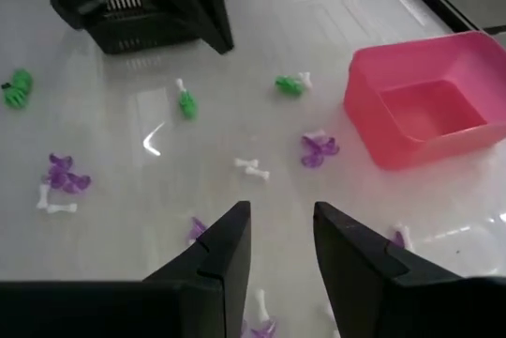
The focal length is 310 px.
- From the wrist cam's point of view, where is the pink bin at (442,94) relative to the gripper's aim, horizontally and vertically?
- right: 22.3 cm, up: 0.6 cm
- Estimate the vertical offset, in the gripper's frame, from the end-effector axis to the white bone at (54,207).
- down: 7.7 cm
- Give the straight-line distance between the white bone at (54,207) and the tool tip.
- 26.2 cm
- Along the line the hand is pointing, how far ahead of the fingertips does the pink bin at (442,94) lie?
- 30.4 cm
